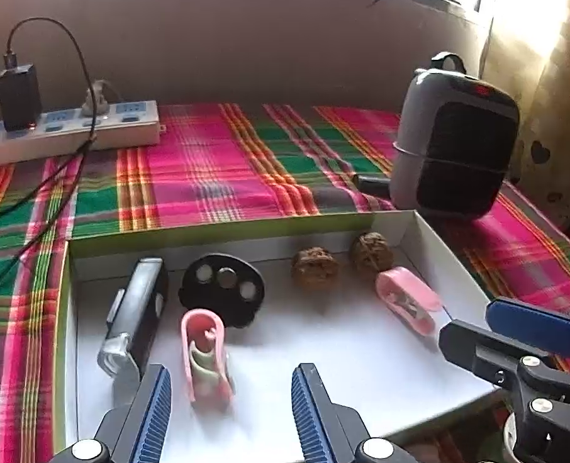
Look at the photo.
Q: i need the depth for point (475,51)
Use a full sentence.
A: Point (475,51) lies at roughly 25.5 in from the camera.
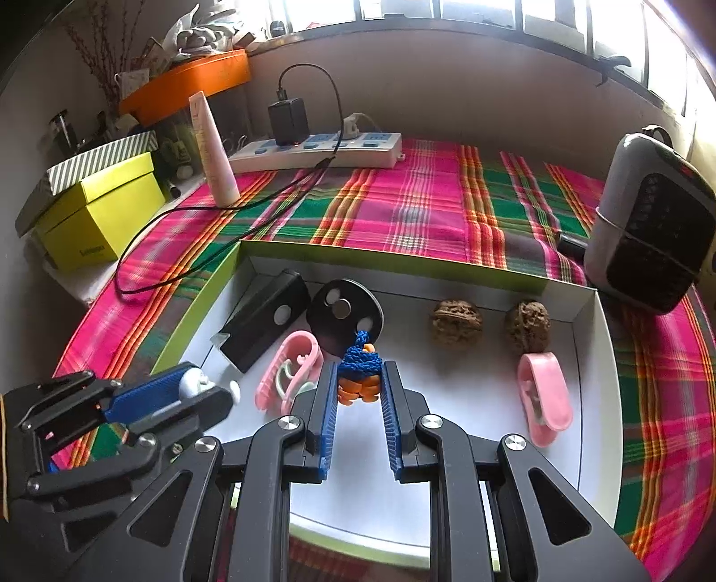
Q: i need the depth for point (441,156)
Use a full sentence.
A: Point (441,156) lies at roughly 12.7 in from the camera.
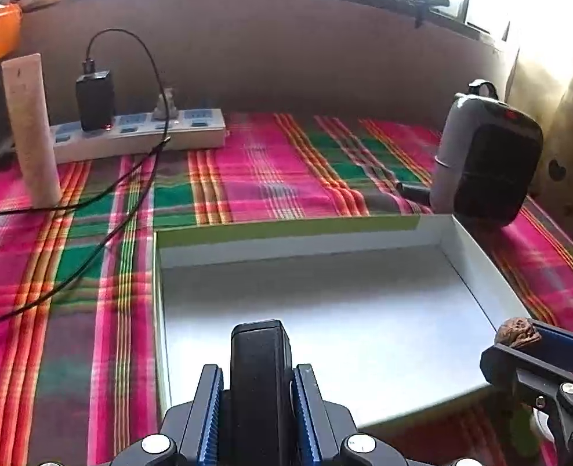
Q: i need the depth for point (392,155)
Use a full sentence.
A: Point (392,155) lies at roughly 18.2 in from the camera.
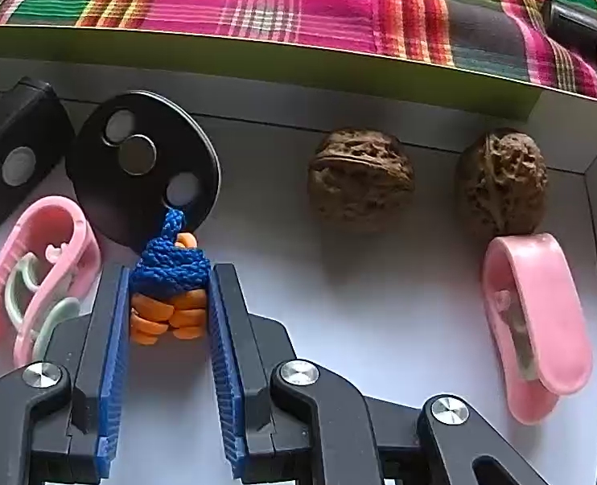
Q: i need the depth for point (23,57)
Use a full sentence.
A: Point (23,57) lies at roughly 5.4 in from the camera.
